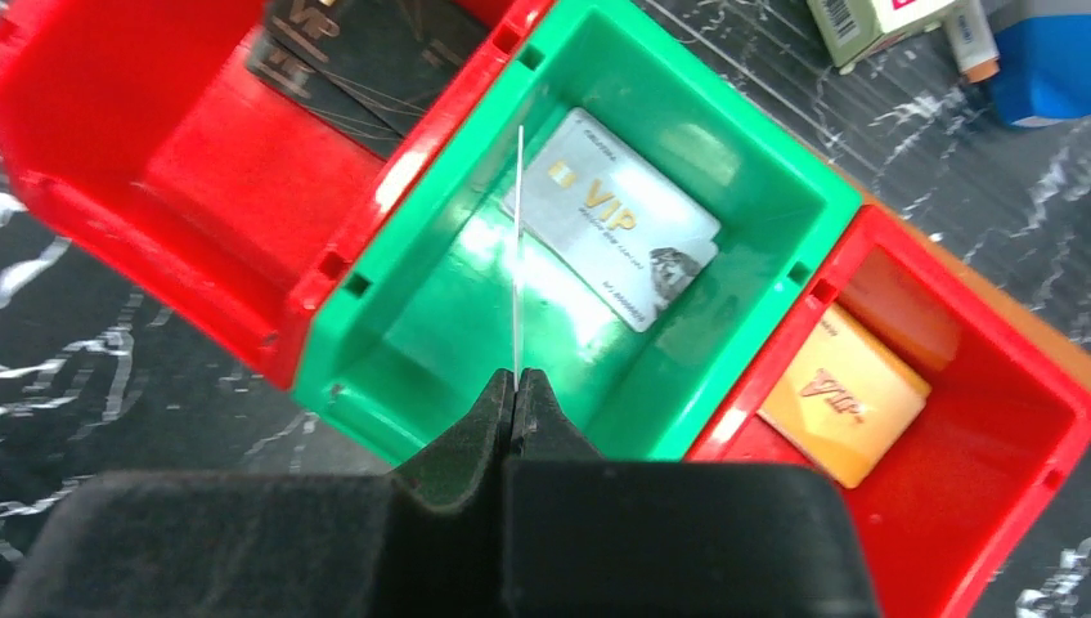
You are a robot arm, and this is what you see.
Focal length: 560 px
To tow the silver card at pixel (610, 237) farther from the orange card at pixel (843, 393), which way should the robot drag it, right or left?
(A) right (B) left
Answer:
B
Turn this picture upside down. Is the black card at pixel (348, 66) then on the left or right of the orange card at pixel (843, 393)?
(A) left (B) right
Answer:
B
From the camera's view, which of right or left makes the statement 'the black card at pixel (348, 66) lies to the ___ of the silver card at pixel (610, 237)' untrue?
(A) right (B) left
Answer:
A
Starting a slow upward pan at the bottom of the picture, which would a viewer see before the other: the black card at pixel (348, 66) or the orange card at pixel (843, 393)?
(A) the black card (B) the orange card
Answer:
B
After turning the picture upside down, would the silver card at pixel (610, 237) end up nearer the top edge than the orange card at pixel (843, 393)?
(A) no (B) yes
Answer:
A
